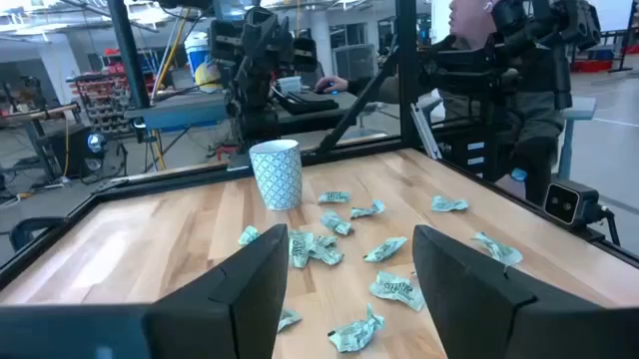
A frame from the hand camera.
Q: Going straight to the green packet at pixel (386,248) from the cup, does the wrist move toward the image's right or left side?
A: right
Q: For someone facing the camera, would it be right to tell them the cup is on their right compared to the green packet at pixel (386,248)?
A: yes
